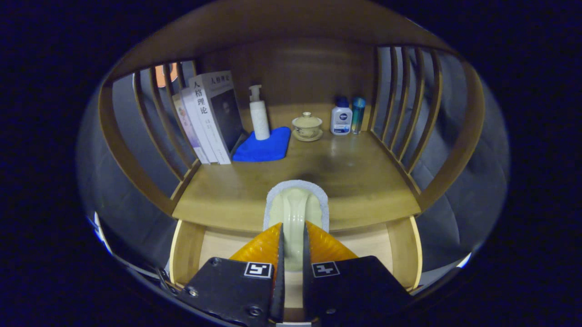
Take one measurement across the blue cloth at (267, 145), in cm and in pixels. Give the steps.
Actual size ≈ 14.1 cm
Opposite edges: (236, 150), (288, 142)
Apparent size = √((288 − 236)² + (150 − 142)²) = 53 px
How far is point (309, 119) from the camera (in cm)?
38.0
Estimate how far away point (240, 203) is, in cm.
25.6
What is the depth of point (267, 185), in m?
0.291
